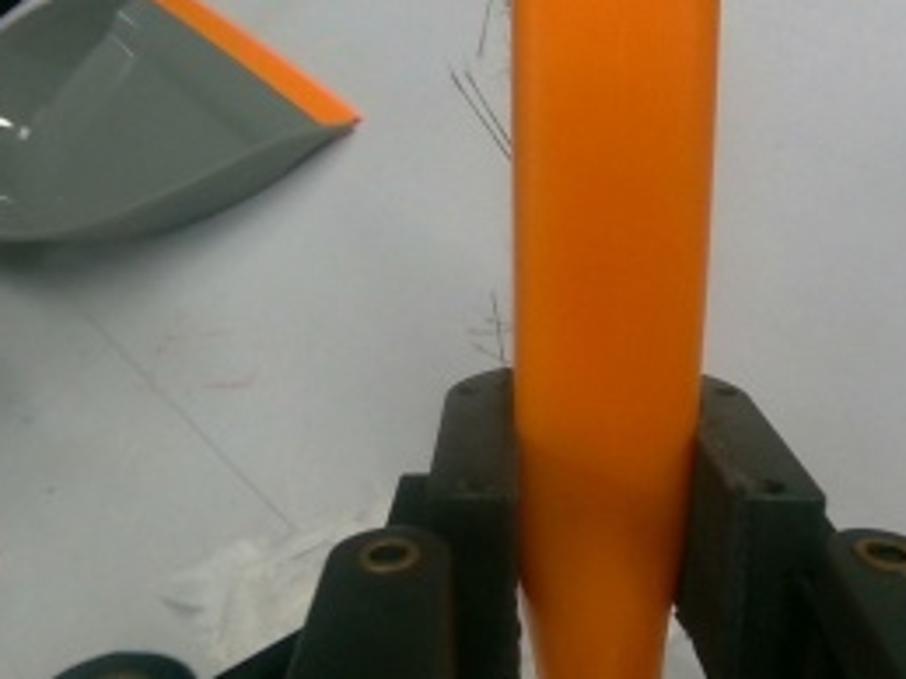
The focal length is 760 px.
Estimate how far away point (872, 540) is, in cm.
7.4
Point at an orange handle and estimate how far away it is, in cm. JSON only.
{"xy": [613, 29], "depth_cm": 7.7}
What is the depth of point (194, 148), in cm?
33.3
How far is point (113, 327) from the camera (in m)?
0.30
